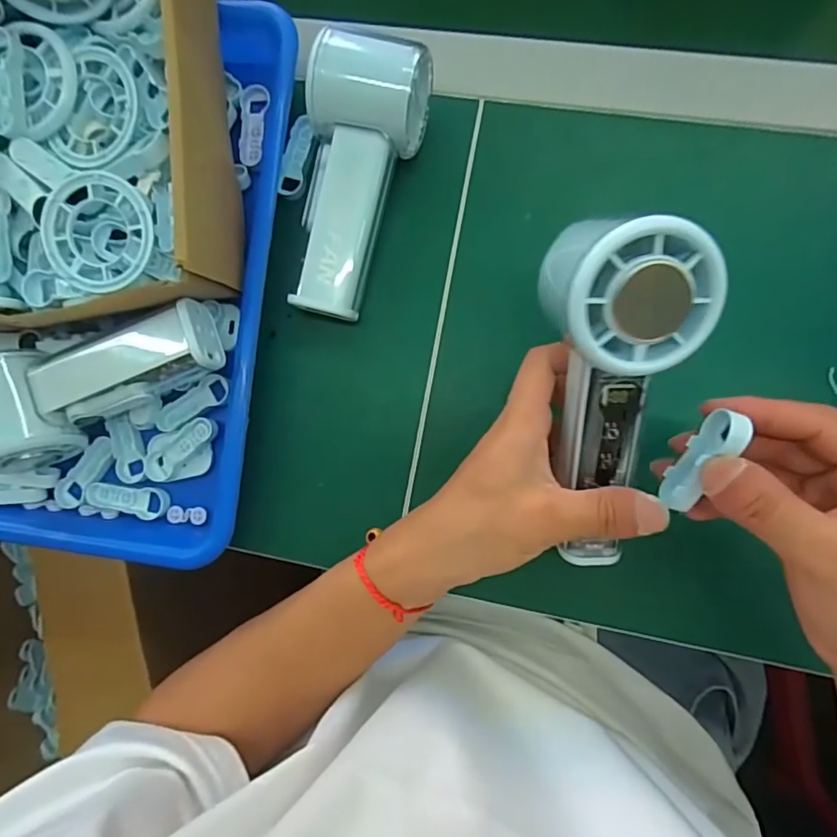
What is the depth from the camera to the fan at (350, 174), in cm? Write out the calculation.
Edge pixels: (376, 34), (335, 318)
Physical span parallel to the image plane ≈ 16.1 cm
Span in the image = √((376 - 335)² + (318 - 34)²) = 287 px
Focal length ≈ 530 px
Depth = focal length · physical span / span in the image = 530 · 16.1 / 287 = 29.7 cm
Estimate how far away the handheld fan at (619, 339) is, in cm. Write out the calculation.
Edge pixels: (628, 219), (628, 485)
Physical span parallel to the image plane ≈ 11.4 cm
Span in the image = 485 - 219 = 266 px
Depth = focal length · physical span / span in the image = 530 · 11.4 / 266 = 22.7 cm
